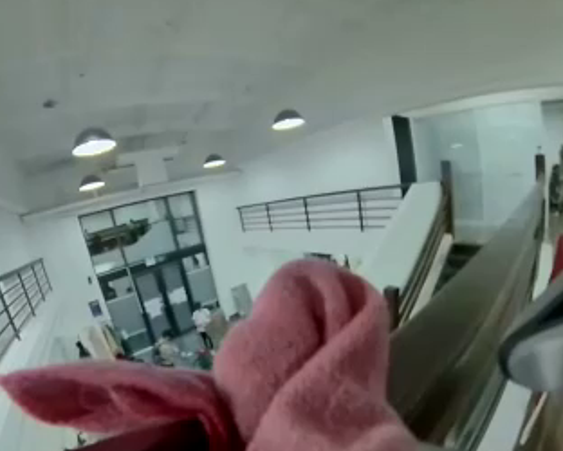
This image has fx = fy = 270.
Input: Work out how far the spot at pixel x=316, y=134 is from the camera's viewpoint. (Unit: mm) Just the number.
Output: 5911
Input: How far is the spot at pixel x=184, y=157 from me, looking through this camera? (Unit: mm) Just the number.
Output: 7368
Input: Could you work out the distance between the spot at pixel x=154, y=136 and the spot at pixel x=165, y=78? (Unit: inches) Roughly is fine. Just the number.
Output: 88
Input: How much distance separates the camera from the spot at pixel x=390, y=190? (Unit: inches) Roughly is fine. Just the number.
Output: 194
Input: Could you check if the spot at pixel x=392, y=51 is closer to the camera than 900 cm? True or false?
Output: True.
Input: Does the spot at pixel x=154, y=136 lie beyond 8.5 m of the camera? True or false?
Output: False.
